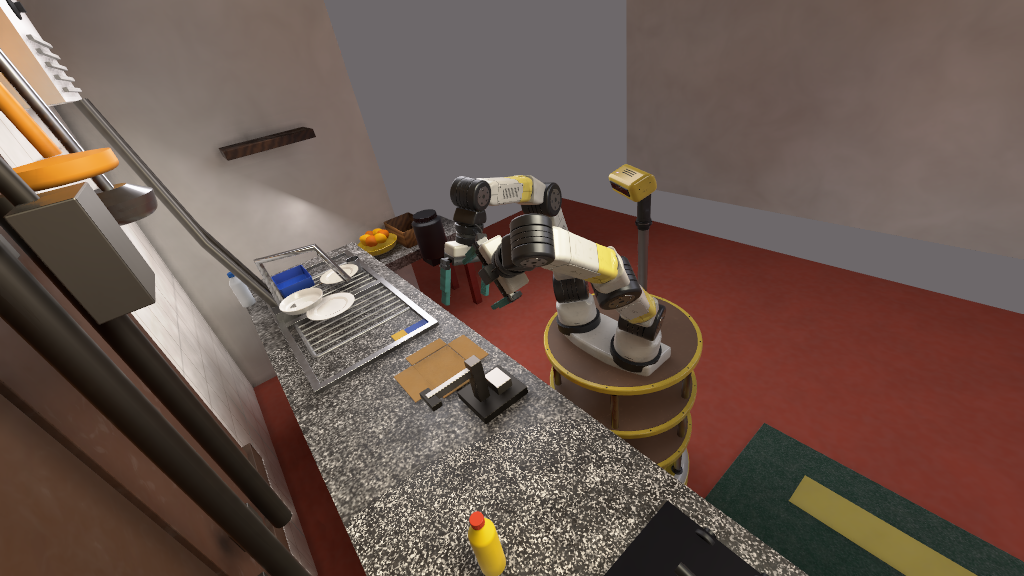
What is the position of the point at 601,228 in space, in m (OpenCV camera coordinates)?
(0.955, -0.635, 4.317)

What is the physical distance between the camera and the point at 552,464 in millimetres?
1127

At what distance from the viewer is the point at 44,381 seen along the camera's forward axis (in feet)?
1.689

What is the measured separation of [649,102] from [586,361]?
4067 mm

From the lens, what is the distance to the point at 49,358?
0.388 meters

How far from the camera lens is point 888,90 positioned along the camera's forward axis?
3019 millimetres

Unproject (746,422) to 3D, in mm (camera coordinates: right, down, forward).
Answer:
(1242, 712, 2143)

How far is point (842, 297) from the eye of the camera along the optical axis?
2838 mm

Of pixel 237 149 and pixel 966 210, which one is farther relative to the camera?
pixel 966 210

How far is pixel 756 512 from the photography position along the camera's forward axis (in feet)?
5.768

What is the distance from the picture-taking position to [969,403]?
204.0 cm

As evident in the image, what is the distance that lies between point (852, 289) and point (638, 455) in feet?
9.119

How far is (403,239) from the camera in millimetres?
2941

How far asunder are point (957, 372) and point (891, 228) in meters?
1.682

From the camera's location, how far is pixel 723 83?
3.858 metres

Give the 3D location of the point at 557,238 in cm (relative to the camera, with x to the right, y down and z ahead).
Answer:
(7.8, -8.5, 69.4)

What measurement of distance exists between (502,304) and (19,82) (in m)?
0.856

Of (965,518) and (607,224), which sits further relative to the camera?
(607,224)

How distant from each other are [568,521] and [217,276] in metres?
2.693

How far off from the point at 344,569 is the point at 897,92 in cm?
466.1

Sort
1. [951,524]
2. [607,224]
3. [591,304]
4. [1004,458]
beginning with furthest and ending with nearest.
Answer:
1. [607,224]
2. [1004,458]
3. [951,524]
4. [591,304]

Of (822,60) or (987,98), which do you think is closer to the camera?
(987,98)

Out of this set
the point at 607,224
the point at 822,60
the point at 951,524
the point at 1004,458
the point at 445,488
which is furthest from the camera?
the point at 607,224
